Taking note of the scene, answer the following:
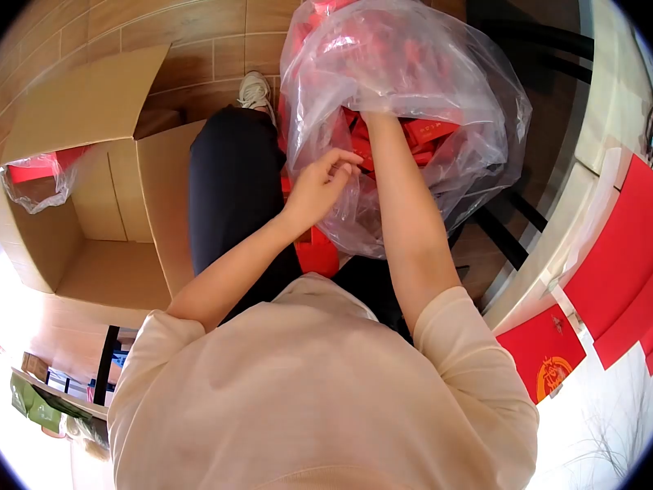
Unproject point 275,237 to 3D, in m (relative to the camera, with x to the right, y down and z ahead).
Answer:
(-0.062, -0.010, 0.307)

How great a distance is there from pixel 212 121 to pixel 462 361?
1.258 feet

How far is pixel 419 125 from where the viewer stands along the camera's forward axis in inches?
19.00

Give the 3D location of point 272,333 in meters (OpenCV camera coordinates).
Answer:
(-0.057, 0.093, 0.248)

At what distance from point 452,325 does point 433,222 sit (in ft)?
0.411

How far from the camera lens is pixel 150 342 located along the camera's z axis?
202 mm

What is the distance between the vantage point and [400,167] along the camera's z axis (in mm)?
309

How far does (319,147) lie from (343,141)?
0.306ft

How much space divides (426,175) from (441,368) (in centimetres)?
35.1

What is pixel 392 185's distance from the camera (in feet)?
1.025

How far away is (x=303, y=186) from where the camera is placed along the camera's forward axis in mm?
303

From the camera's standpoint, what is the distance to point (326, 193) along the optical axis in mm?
304

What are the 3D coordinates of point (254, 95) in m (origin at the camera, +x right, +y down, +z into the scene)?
(-0.193, -0.406, 0.575)

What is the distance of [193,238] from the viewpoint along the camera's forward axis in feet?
1.064

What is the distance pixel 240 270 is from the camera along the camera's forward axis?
29.6 cm

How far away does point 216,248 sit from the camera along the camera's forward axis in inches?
12.24
